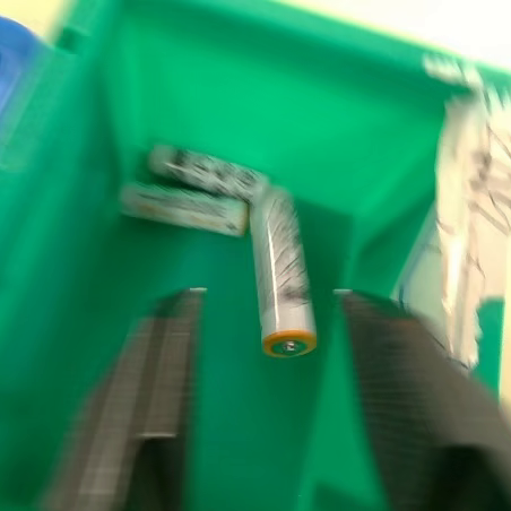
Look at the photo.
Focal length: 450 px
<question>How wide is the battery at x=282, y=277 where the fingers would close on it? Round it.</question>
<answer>0.02 meters.</answer>
